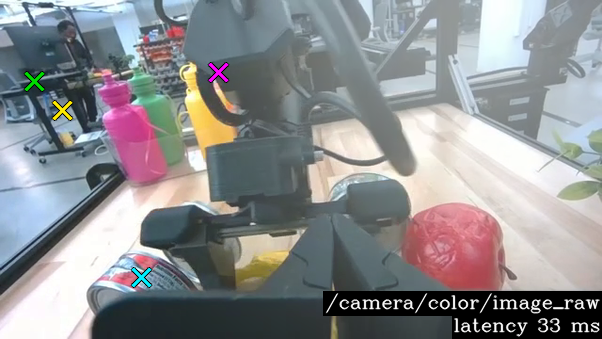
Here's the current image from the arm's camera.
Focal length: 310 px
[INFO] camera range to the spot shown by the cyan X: 211 millimeters
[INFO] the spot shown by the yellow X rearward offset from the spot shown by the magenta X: 3882 millimeters
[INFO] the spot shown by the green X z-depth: 3455 millimeters
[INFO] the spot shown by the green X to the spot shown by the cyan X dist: 4541 millimeters
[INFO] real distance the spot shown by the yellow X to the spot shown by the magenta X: 5091 millimeters
